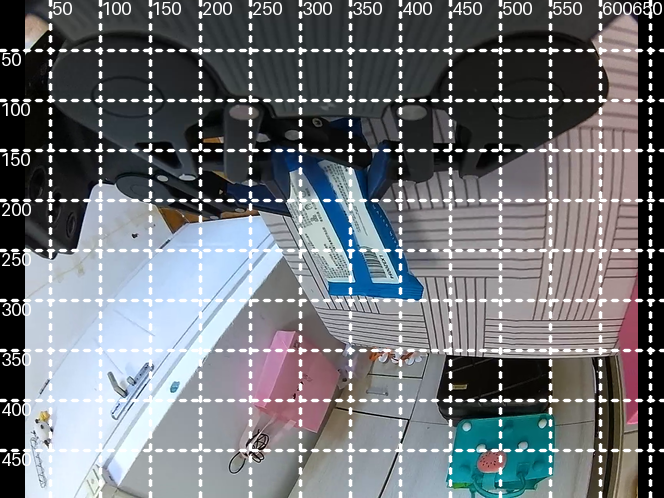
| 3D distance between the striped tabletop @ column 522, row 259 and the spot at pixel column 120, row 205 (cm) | 168.7 |
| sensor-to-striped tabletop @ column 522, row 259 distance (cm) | 20.6 |
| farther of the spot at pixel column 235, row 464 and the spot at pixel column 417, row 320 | spot at pixel column 235, row 464 |
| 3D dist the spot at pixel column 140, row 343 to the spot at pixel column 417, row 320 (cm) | 90.4 |
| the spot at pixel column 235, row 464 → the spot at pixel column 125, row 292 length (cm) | 97.4 |
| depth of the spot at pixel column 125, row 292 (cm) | 114.9 |
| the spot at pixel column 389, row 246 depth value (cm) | 17.5 |
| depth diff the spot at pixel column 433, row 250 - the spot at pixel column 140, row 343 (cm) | -54.3 |
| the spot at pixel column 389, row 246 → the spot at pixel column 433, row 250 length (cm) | 9.1 |
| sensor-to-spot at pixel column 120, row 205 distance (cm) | 123.6 |
